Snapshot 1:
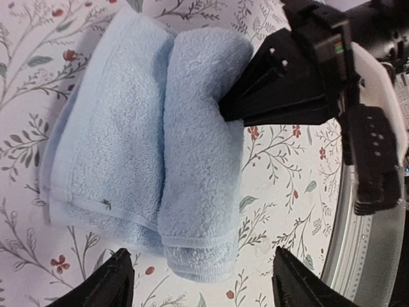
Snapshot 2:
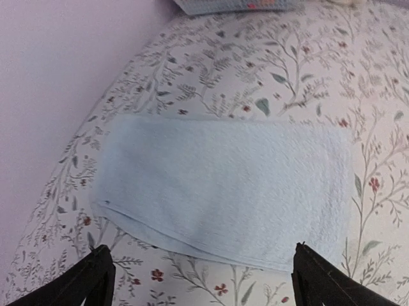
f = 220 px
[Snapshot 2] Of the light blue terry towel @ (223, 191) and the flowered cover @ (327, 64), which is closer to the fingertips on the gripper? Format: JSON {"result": "light blue terry towel"}
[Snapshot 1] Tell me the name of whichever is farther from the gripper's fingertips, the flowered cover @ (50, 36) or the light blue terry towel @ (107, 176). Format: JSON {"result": "flowered cover"}
